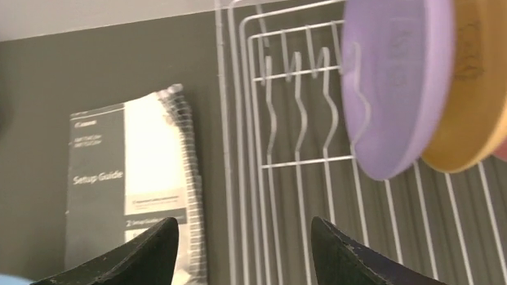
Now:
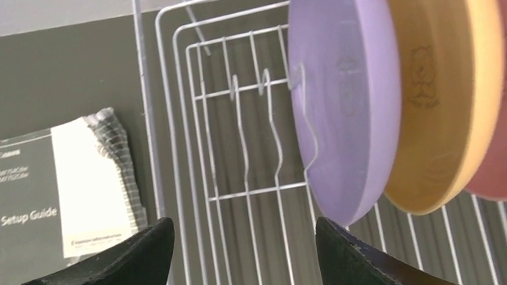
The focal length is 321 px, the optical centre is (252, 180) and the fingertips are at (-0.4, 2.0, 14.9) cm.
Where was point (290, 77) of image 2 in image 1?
[342, 62]
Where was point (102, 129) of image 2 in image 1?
[171, 101]
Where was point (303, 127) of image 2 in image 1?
[351, 106]
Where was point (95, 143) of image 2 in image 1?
[163, 113]
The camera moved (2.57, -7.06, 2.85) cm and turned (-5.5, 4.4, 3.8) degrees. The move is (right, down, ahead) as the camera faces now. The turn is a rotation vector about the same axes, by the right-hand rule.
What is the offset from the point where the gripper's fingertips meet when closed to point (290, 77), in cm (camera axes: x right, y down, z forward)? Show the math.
In image 1: (342, 62)
Lens distortion: small
Without the rotation = (342, 62) rotated by (5.5, -4.4, -3.8) degrees = (310, 23)
Disparity in y = 23 − 77 = -54 px
Pixels from centre = 23 − 180 = -157 px
Depth = (focal length × move down − pixels from centre × move ahead) ÷ disparity = (321 × (-7.06) − (-157) × 2.85) ÷ (-54) = (-2266.26 − (-447.45)) ÷ (-54) = -1818.81 ÷ (-54) = 33.7 cm
Right of the camera = (x − centre x) × depth ÷ focal length = (290 − 252) × 33.7 ÷ 321 = 4.0 cm
Down from the camera = (y − centre y) × depth ÷ focal length = (77 − 180) × 33.7 ÷ 321 = -10.8 cm
Offset = (right, down, depth) − fingertips = (4.0, -10.8, 33.7) − (-0.4, 2.0, 14.9) = (4.4, -12.8, 18.8) cm
Between the fingers? no
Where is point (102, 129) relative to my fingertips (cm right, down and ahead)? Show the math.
In image 1: (171, 101)
Lens distortion: small
Without the rotation = (171, 101) rotated by (5.5, -4.4, -3.8) degrees = (135, 72)
Disparity in y = 72 − 129 = -57 px
Pixels from centre = 72 − 180 = -108 px
Depth = (focal length × move down − pixels from centre × move ahead) ÷ disparity = (321 × (-7.06) − (-108) × 2.85) ÷ (-57) = (-2266.26 − (-307.8)) ÷ (-57) = -1958.46 ÷ (-57) = 34.4 cm
Right of the camera = (x − centre x) × depth ÷ focal length = (102 − 252) × 34.4 ÷ 321 = -16.1 cm
Down from the camera = (y − centre y) × depth ÷ focal length = (129 − 180) × 34.4 ÷ 321 = -5.5 cm
Offset = (right, down, depth) − fingertips = (-16.1, -5.5, 34.4) − (-0.4, 2.0, 14.9) = (-15.7, -7.5, 19.5) cm
Between the fingers? no
